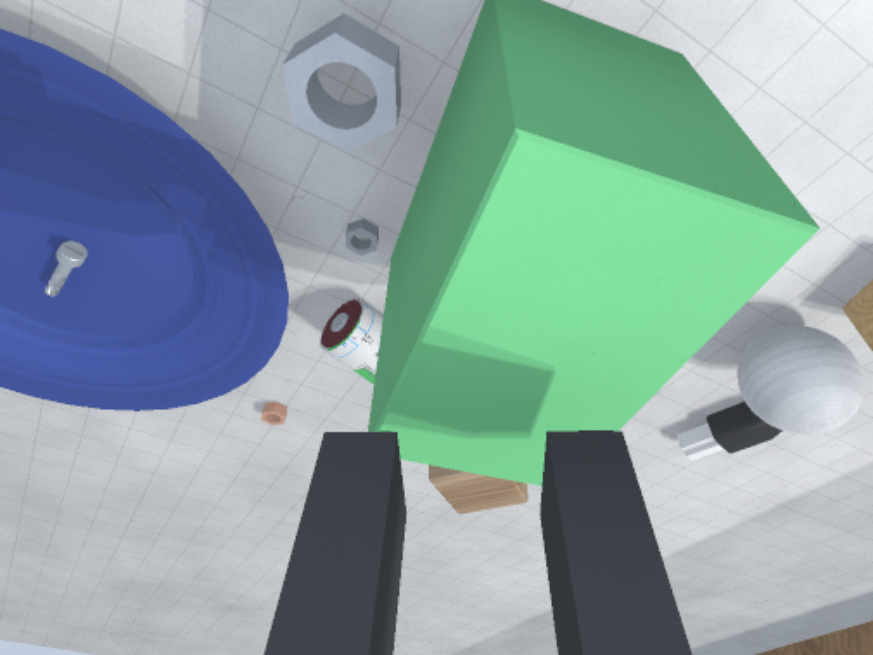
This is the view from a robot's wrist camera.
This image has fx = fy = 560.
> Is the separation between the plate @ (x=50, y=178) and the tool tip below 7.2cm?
No.
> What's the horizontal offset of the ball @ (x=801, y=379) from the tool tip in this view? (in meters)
Right: 0.105m.
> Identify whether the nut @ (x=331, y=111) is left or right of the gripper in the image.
Left.
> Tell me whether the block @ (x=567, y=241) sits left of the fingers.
No.
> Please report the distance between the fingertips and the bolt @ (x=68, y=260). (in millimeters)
142mm.
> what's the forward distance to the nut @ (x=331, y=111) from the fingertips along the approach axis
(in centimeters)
6.9cm.
